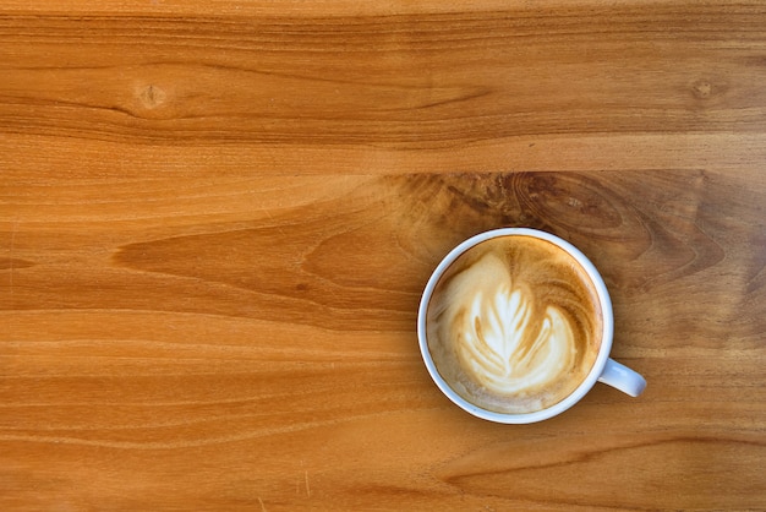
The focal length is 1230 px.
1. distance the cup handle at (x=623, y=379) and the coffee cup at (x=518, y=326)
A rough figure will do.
0.06 m.
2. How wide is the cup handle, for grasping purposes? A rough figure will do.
0.01 m.
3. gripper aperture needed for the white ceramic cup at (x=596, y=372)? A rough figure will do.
0.09 m.
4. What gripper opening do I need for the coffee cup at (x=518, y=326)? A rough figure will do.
0.10 m.
